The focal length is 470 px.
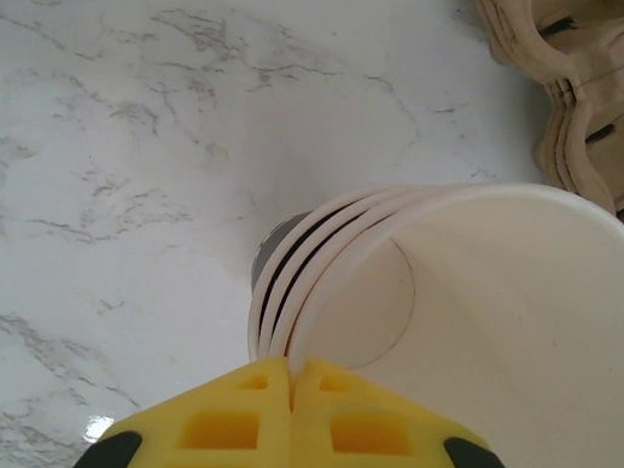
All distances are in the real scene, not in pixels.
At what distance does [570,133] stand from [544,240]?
136 millimetres

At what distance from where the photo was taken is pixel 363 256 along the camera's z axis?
0.275 feet

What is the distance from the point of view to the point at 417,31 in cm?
26.7

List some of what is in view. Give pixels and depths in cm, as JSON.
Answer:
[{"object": "top cream paper cup", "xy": [507, 349], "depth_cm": 13.9}]

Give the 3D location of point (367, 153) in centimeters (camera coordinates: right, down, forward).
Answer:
(3.1, -4.5, 26.5)

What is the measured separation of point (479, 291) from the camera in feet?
0.489

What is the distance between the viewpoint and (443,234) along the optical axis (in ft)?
0.485

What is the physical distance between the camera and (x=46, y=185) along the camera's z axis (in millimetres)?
237

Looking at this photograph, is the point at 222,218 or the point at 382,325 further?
the point at 222,218

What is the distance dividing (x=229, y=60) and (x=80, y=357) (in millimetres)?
177

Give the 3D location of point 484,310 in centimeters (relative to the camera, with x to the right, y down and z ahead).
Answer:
(5.3, 2.4, 14.8)

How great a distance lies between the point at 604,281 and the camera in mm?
107

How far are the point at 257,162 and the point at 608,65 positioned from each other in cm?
17.4

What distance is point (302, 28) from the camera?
25.5 cm

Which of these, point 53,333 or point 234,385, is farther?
point 53,333

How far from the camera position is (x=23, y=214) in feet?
0.773

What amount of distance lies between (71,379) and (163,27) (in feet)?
0.632

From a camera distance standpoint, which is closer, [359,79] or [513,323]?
[513,323]
